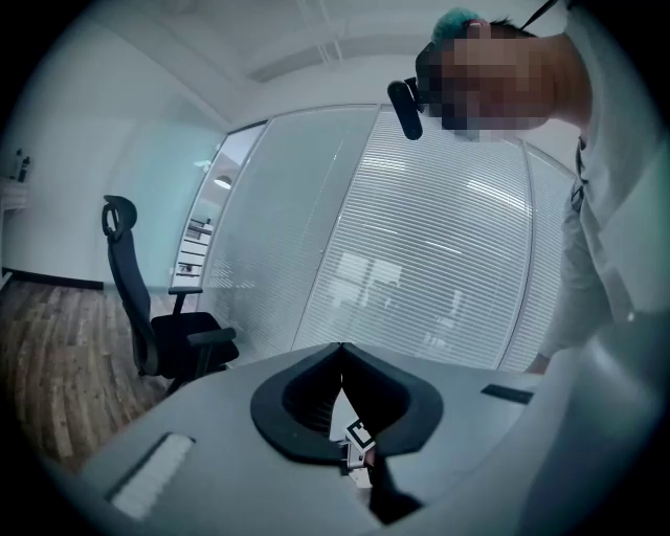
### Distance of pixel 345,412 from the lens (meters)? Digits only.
0.666

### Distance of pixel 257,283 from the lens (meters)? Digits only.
1.020

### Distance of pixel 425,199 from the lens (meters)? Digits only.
0.733

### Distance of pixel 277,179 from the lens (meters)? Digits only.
1.085

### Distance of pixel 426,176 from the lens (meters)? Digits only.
0.742

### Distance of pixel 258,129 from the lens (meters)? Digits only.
1.445

